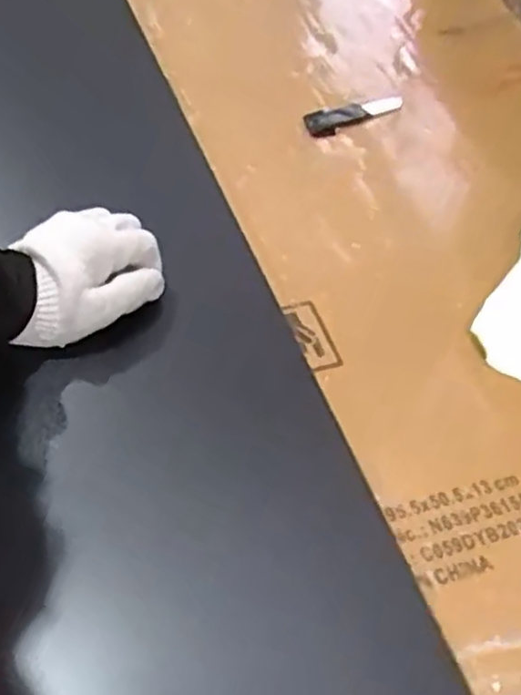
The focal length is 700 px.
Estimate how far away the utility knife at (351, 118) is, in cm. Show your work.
Edges: (305, 128), (402, 103)
Physical span across the view: about 8.8 cm
Span in pixels = sqrt((402 - 305)^2 + (128 - 103)^2) = 100 px
Distance from the camera = focal length * physical span / span in pixels = 700 * 8.8 / 100 = 61.6 cm
